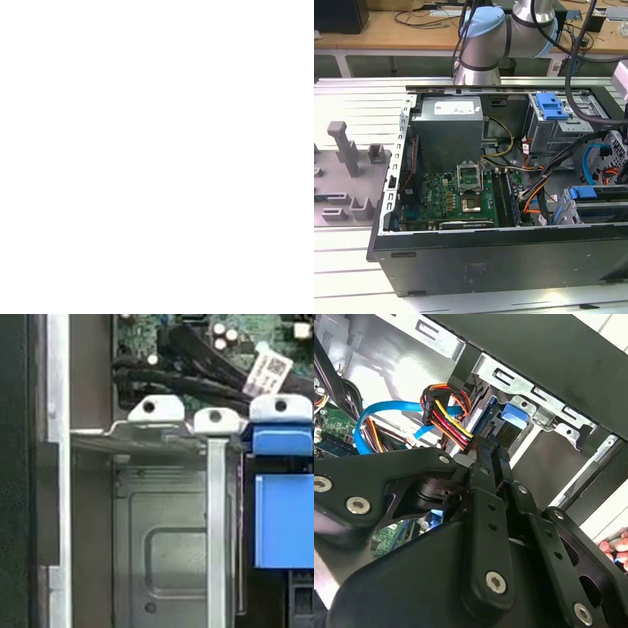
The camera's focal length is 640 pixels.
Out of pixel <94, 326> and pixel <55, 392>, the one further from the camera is pixel <94, 326>.
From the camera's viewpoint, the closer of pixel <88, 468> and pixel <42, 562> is pixel <42, 562>.
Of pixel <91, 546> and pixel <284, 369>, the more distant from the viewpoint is pixel <91, 546>.
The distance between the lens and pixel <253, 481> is 17.9cm.
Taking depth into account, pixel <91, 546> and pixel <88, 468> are 3.4cm apart.
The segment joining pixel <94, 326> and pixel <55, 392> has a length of 12.3cm.
